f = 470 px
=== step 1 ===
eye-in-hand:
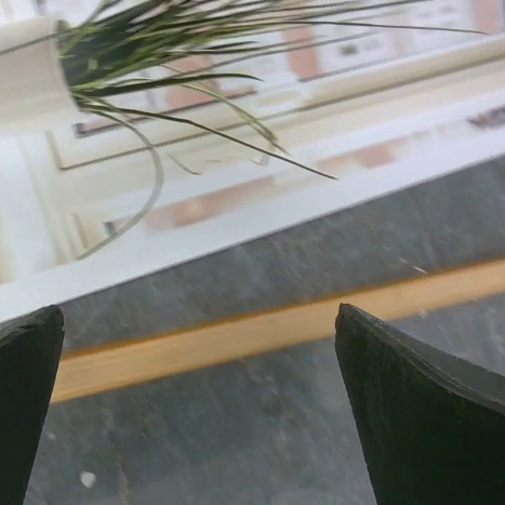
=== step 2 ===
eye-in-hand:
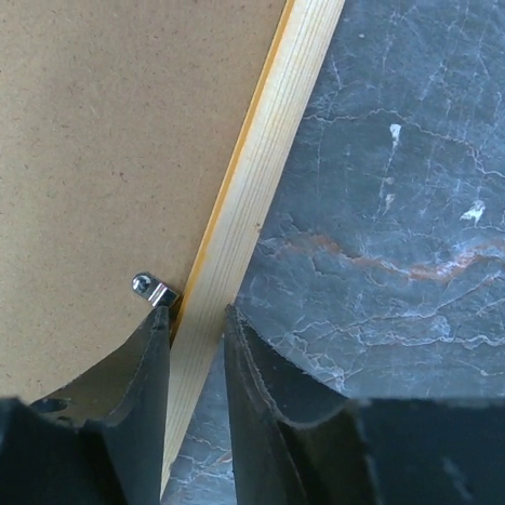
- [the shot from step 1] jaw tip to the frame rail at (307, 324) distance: 10.3 centimetres
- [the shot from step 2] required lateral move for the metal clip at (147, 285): left
